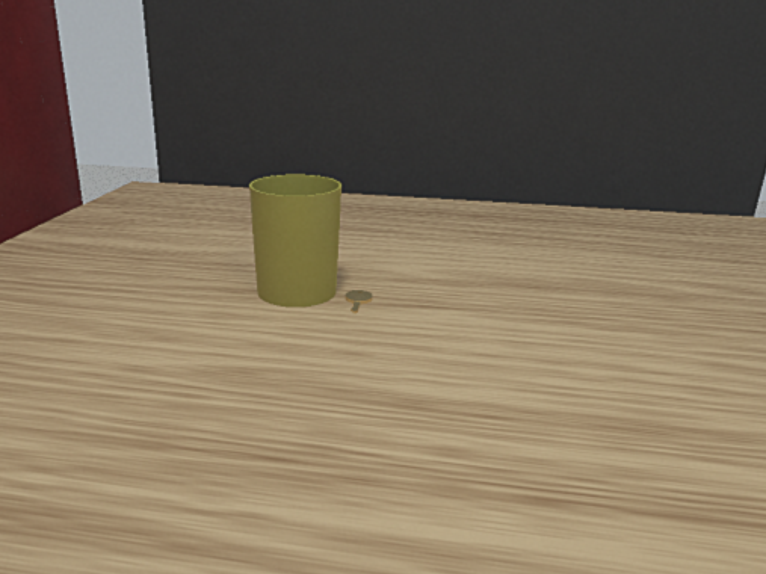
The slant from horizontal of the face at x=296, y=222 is 88 degrees.
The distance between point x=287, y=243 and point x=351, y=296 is 3.2 inches.
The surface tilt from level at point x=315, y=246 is 88 degrees.
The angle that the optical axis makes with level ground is 22 degrees.
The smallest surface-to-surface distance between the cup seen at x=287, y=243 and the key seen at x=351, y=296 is 0.4 inches.
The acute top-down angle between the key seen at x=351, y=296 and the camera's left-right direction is 77 degrees.
